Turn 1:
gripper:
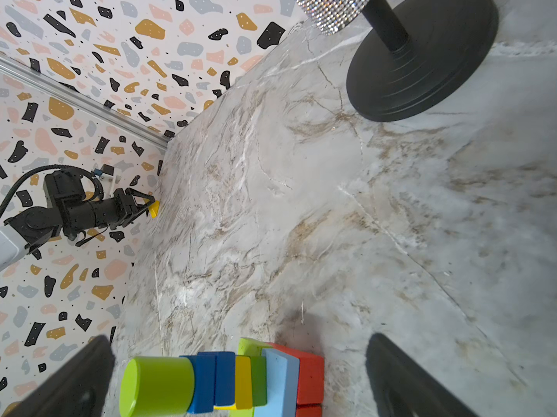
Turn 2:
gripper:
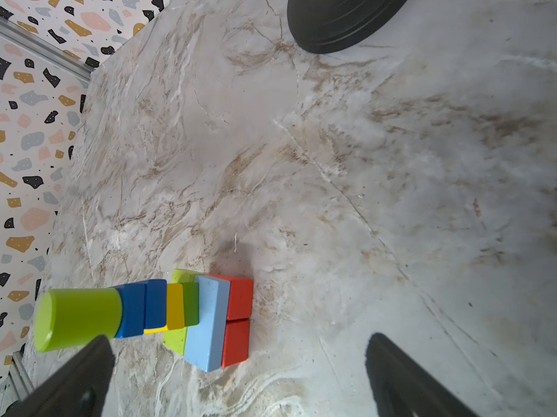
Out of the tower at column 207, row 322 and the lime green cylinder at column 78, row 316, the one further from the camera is the tower.
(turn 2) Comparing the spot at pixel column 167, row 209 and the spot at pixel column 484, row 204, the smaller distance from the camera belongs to the spot at pixel column 484, row 204.
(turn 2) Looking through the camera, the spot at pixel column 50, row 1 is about 480 millimeters away.
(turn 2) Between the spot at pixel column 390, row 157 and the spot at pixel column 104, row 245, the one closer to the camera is the spot at pixel column 390, row 157.
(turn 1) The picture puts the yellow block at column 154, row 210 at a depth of 653 millimeters.
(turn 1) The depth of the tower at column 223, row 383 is 175 millimeters.
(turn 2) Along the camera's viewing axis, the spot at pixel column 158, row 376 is 275 millimeters out.
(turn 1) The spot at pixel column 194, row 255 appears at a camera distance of 441 millimeters.
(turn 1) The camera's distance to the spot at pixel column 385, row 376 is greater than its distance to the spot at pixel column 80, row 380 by 21 millimeters.
